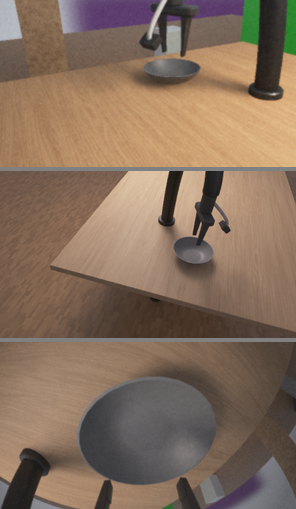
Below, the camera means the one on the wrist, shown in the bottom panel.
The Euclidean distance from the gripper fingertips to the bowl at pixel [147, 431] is 8.5 cm.
